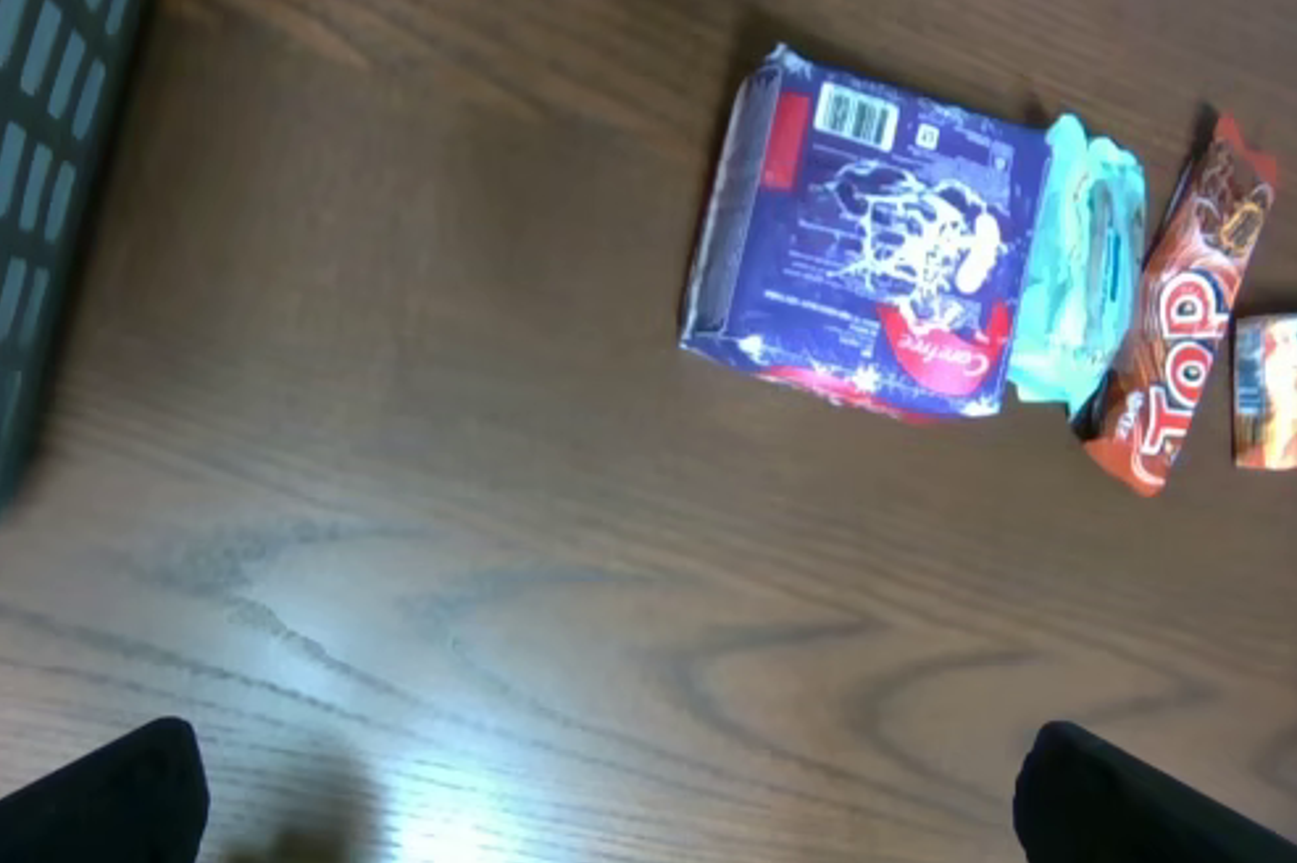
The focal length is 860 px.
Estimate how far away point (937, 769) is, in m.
0.418
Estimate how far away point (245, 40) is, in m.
0.340
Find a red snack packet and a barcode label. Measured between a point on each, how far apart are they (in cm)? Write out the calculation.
Red snack packet: at (1143, 403), depth ≈ 40.4 cm
Barcode label: at (856, 114), depth ≈ 32.8 cm
Gap in the image plane ≈ 19.1 cm
Depth gap = 40.4 − 32.8 = 7.6 cm
Straight-line distance = √(gap in the image plane² + depth gap²) = √(19.1² + 7.6²) = 20.6 cm
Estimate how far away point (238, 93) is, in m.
0.341
